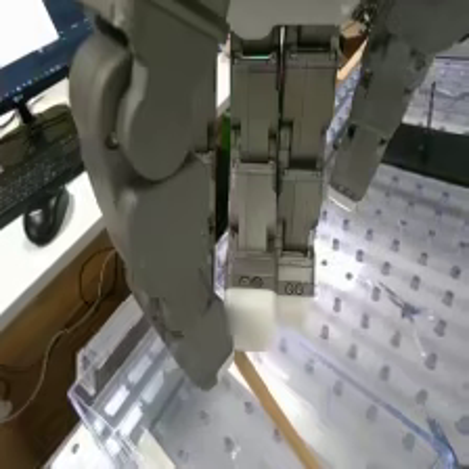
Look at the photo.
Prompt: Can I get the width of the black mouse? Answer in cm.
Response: 6.0cm

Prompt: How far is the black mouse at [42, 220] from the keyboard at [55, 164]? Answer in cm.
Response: 17.1cm

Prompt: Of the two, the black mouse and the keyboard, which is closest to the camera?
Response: the black mouse

